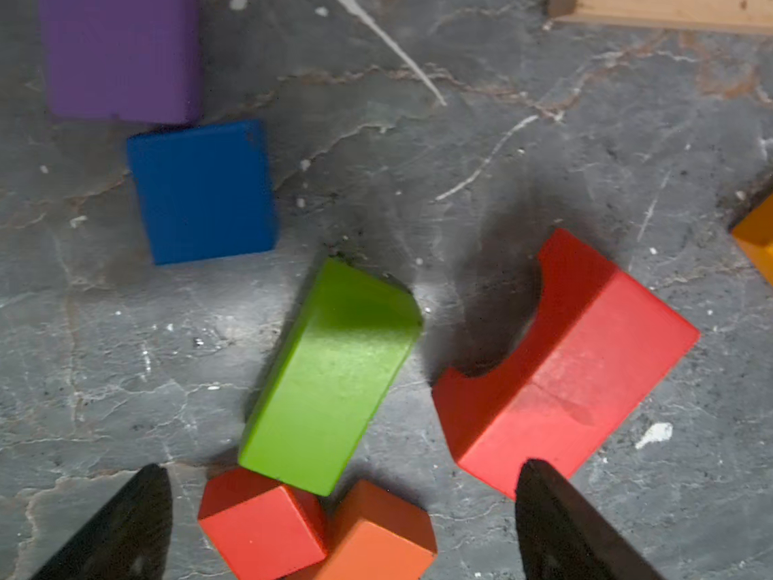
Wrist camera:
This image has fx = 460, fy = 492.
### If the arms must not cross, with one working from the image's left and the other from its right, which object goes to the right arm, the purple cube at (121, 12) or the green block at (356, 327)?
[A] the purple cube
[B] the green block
[B]

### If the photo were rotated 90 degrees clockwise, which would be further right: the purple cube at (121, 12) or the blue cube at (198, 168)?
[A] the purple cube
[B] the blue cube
[A]

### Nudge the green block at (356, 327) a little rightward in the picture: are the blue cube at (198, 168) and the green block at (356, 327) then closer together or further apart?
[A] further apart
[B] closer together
[A]

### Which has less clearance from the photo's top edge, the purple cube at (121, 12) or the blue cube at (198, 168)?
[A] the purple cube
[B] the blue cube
[A]

